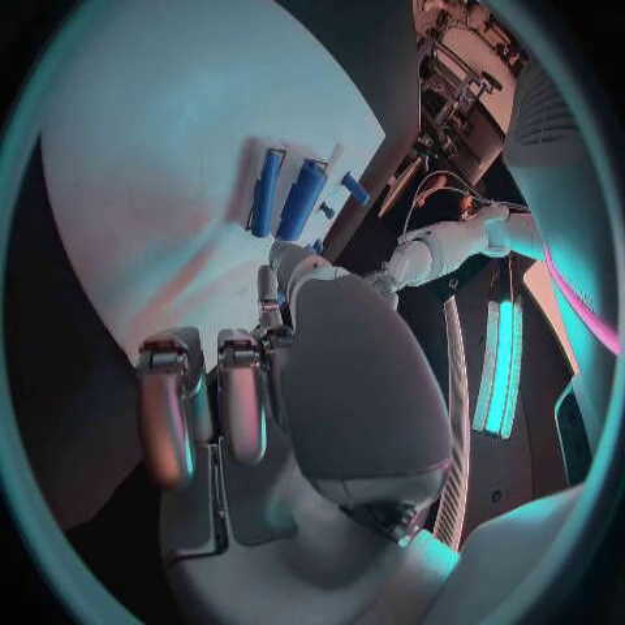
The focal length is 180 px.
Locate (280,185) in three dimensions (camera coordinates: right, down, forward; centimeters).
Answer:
(-2.1, -7.8, 12.1)

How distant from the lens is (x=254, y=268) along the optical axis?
20.9cm

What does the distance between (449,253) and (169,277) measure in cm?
52.7

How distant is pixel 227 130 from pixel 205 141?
0.01 meters

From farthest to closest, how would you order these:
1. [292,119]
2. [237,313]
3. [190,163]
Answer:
[237,313] > [292,119] > [190,163]

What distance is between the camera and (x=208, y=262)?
0.13 meters

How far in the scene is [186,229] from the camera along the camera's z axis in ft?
0.30

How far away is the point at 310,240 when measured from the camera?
0.30 meters

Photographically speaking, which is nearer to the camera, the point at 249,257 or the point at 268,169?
the point at 268,169

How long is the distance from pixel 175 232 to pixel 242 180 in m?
0.05

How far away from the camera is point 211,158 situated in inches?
2.90

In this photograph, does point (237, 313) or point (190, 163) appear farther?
point (237, 313)

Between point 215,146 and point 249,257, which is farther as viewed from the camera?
point 249,257

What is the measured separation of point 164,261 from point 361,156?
10.84 inches

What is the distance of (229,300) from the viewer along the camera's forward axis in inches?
8.09

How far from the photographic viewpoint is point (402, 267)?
360 millimetres

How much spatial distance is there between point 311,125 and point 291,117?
27mm

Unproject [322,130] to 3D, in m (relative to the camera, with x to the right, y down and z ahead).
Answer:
(0.013, -0.130, 0.125)

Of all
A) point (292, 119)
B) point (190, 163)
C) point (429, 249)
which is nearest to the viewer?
point (190, 163)

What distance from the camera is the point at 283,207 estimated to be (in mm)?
139

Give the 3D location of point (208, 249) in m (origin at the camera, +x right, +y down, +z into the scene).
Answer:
(-0.076, -0.039, 0.120)

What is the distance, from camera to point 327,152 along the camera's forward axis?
6.10 inches
